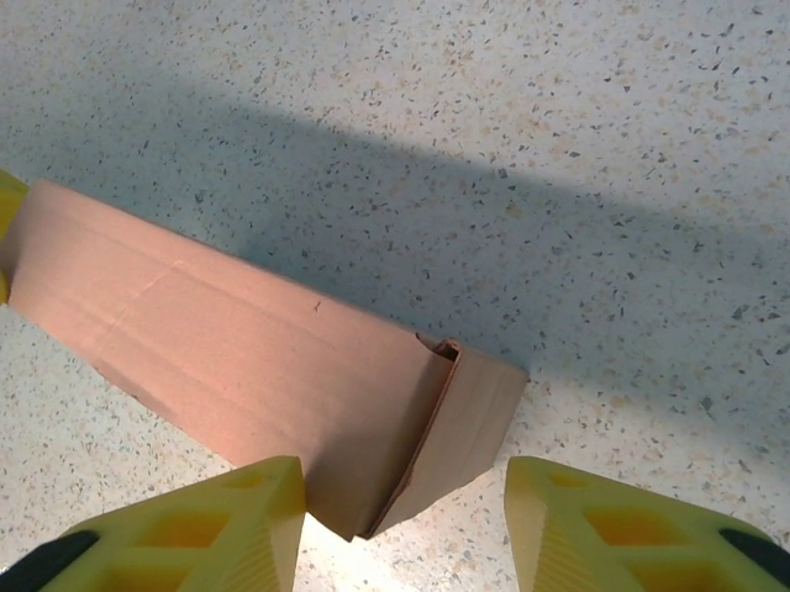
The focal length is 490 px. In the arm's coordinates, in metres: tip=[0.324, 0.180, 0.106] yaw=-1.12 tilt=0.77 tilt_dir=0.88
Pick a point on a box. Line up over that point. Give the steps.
Box: at (264, 366)
Spot straight below the gripper: (404, 480)
Gap right in the image ≈ -0.030 m
Gap up in the image ≈ 0.022 m
Image right, in the arm's axes = (cos(yaw), sin(yaw)) = (cos(-1.12), sin(-1.12)) = (0.436, -0.900)
Image up, in the arm's axes = (-sin(yaw), cos(yaw)) = (0.900, 0.436)
Move = gap right × image right + gap up × image up = -0.030 × (0.436, -0.900) + 0.022 × (0.900, 0.436) = (0.007, 0.037) m
New position = tip + move = (0.324, 0.180) + (0.007, 0.037) = (0.331, 0.217) m
Distance to move = √(0.007² + 0.037²) = 0.038 m
Already lined up (within 0.02 m)? 0.038 ≥ 0.02, so no
